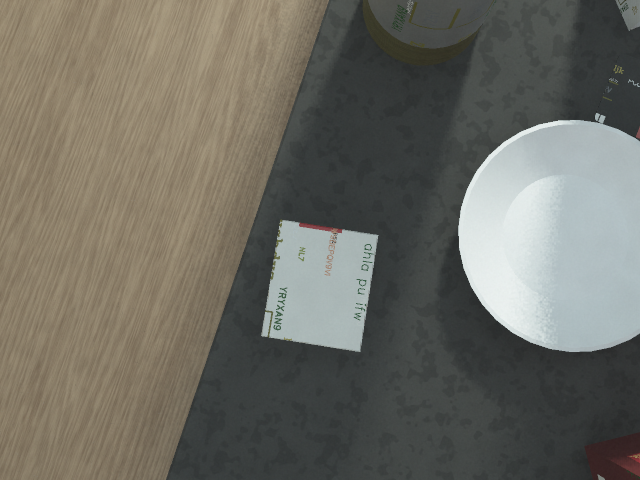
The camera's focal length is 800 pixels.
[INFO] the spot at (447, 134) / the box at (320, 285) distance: 0.145 meters
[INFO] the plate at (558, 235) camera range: 0.563 meters
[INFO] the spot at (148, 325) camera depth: 1.380 meters
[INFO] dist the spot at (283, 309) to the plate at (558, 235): 0.202 meters
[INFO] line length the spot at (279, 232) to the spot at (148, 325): 0.898 meters
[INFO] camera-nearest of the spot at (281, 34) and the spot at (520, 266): the spot at (520, 266)
